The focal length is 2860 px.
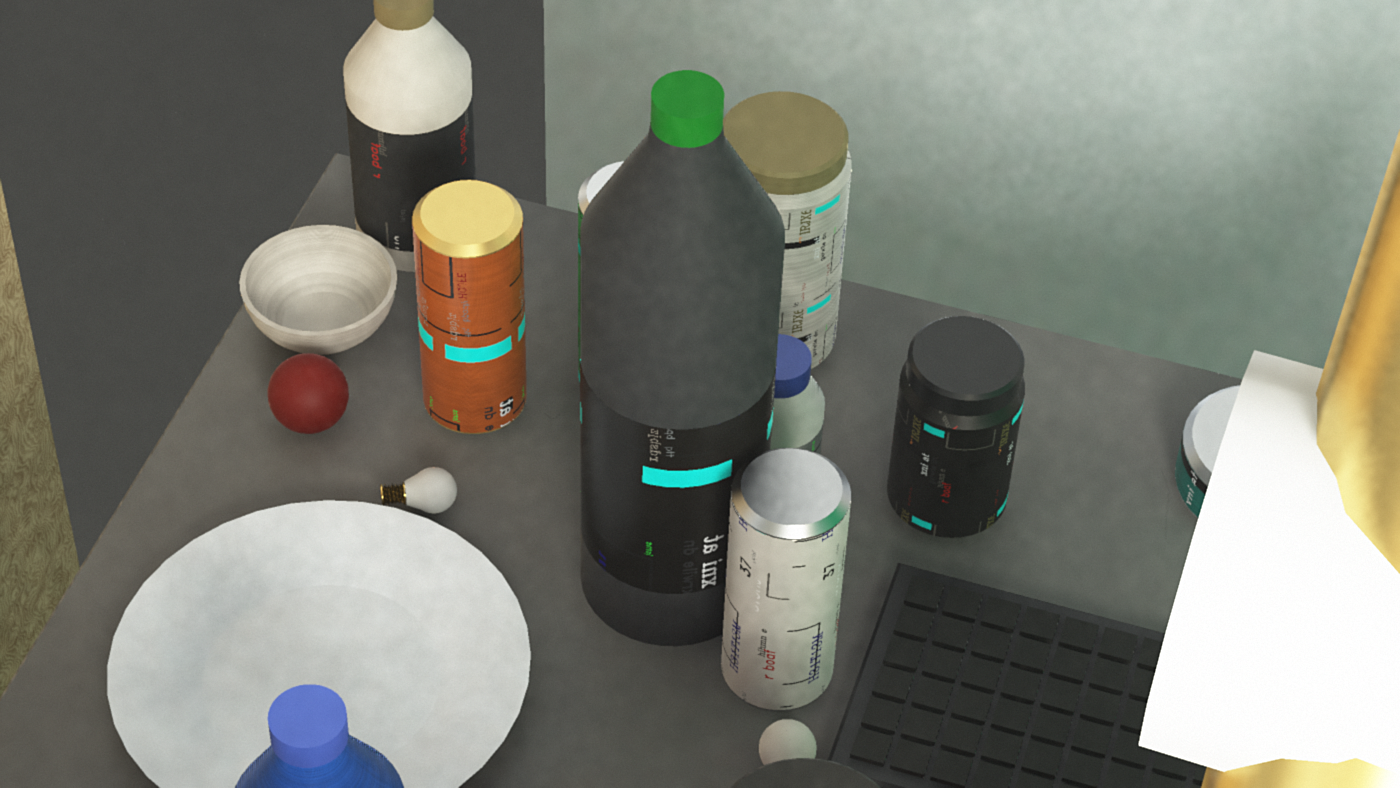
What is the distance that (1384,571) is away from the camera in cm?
59.9

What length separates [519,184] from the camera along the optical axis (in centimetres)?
279.7

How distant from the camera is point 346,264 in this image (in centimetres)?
151.2

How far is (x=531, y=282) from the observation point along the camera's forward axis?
152.9 cm

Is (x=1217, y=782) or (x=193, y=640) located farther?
(x=193, y=640)

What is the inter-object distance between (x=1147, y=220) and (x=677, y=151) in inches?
32.15

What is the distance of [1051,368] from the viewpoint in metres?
1.497

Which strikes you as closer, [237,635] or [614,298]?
[614,298]

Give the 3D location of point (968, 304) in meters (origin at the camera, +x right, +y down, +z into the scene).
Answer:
(0.191, -0.064, 2.034)

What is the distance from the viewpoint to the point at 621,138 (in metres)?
2.027

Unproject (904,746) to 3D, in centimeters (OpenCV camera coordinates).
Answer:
(9.4, 16.2, 130.9)

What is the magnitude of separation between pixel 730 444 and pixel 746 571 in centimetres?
5.7

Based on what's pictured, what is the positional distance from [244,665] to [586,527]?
17.4 cm

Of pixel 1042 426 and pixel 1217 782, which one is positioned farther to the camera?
pixel 1042 426

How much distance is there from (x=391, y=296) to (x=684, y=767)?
0.310 metres

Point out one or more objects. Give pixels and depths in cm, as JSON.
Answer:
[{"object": "jar", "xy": [956, 426], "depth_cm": 135.0}, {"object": "ball", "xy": [308, 393], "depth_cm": 142.1}]

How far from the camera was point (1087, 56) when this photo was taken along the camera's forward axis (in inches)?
72.54

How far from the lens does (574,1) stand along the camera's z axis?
194.9 cm
